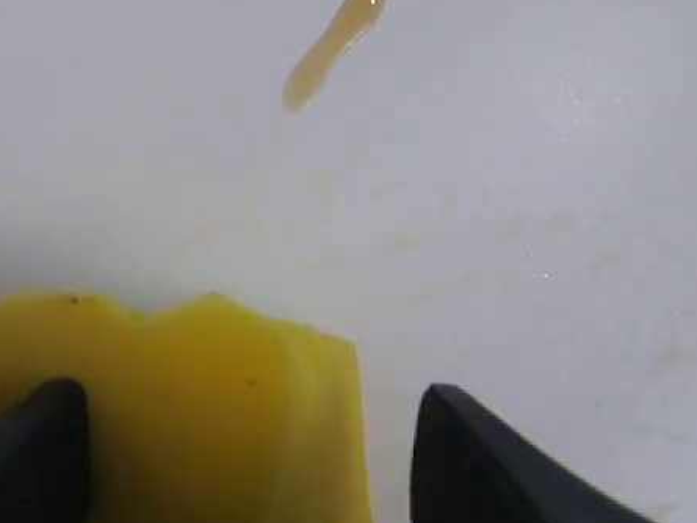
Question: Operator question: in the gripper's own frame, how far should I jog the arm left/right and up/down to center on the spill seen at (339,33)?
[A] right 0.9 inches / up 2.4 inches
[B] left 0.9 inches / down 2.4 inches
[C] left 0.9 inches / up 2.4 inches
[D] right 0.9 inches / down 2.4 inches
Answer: [A]

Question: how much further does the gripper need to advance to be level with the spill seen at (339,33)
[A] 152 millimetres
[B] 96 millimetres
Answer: [B]

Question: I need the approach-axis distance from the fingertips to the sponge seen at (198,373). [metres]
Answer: 0.006 metres.

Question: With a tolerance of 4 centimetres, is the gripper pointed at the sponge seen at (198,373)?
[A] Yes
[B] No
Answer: [A]

